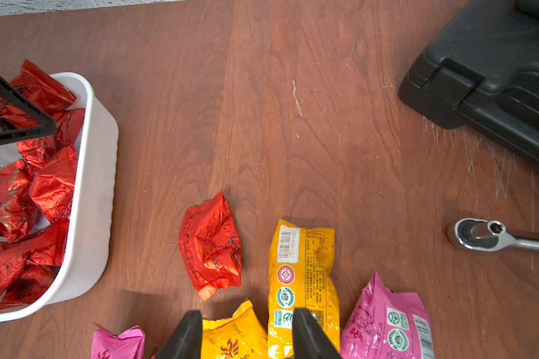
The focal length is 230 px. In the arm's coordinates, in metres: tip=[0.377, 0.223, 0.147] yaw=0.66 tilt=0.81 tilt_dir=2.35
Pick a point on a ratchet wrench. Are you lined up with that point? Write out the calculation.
Ratchet wrench: pixel (493, 235)
Going straight down, the gripper lands at: (266, 304)
Gap right in the image ≈ 0.181 m
Gap up in the image ≈ 0.048 m
Image right, in the arm's axes = (cos(yaw), sin(yaw)) = (cos(0.66), sin(0.66)) = (0.790, 0.613)
Image up, in the arm's axes = (-sin(yaw), cos(yaw)) = (-0.613, 0.790)
Move = gap right × image right + gap up × image up = 0.181 × (0.790, 0.613) + 0.048 × (-0.613, 0.790) = (0.114, 0.149) m
Goal = tip + move = (0.377, 0.223) + (0.114, 0.149) = (0.491, 0.372) m
Distance to move = √(0.114² + 0.149²) = 0.188 m
Lined up (within 0.02 m)? 0.188 ≥ 0.02, so no
